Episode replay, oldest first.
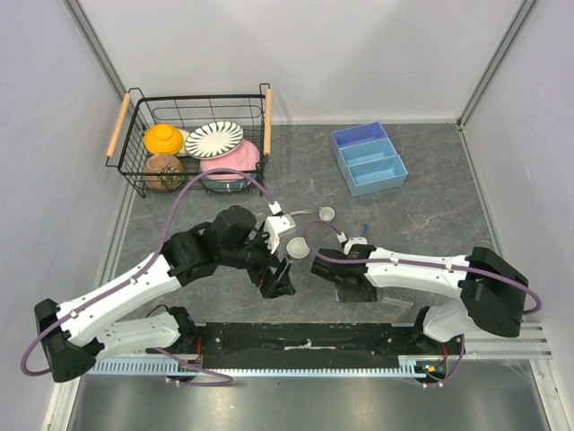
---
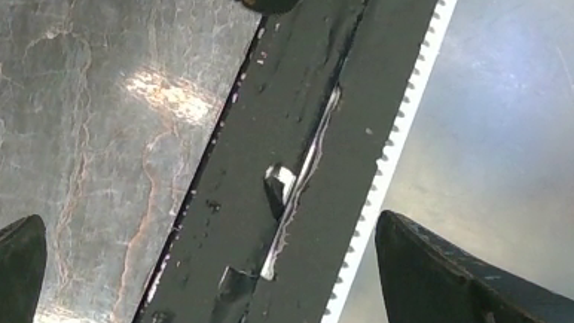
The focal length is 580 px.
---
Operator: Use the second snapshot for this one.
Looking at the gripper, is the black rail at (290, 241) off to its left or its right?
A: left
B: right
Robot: B
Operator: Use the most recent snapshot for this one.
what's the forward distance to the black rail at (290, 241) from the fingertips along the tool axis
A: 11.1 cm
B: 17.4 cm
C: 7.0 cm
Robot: A
